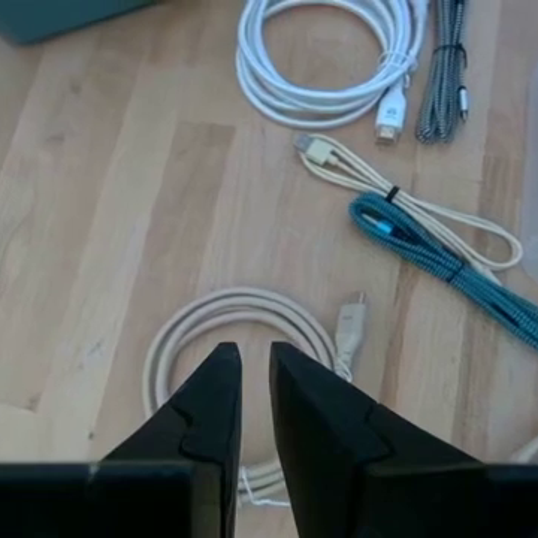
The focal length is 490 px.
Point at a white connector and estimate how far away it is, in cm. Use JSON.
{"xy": [392, 105], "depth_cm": 36.3}
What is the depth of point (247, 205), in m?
0.369
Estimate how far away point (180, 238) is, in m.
0.370
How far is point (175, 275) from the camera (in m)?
0.363
